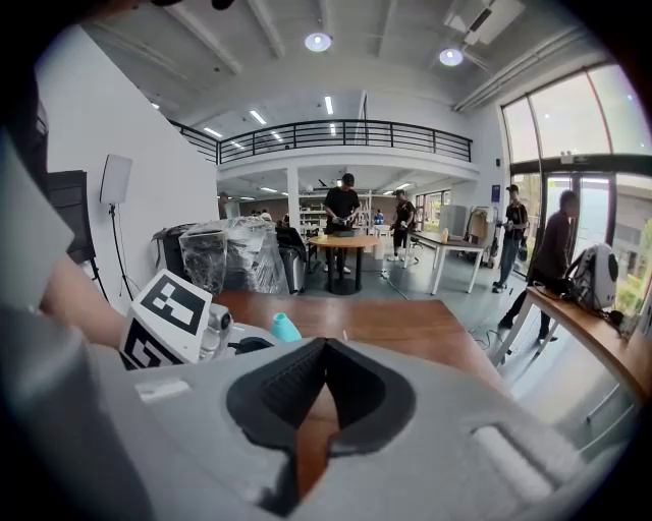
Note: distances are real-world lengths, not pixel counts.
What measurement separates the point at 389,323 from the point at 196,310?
505 millimetres

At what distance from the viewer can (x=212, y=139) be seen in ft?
9.791

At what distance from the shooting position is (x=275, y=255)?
122.4 cm

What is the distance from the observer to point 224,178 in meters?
3.495

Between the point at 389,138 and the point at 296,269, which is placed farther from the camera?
the point at 389,138

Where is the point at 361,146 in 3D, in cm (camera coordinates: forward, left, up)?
(302.5, -77.5, 266.0)

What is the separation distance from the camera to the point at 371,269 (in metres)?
2.899

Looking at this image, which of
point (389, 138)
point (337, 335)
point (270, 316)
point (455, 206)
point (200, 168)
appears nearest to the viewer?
point (337, 335)

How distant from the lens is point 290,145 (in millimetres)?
3405

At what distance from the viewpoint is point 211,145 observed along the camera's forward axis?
3034mm

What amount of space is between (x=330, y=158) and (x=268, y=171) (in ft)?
5.324

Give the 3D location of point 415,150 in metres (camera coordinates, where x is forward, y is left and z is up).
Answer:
(3.009, -2.160, 2.747)

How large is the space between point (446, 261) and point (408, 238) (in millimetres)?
1758

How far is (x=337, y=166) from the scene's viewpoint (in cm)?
347.9

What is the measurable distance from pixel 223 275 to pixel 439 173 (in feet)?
16.823

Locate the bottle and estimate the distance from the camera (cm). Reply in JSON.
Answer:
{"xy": [285, 329], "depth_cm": 28.3}

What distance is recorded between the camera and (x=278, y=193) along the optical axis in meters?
5.479
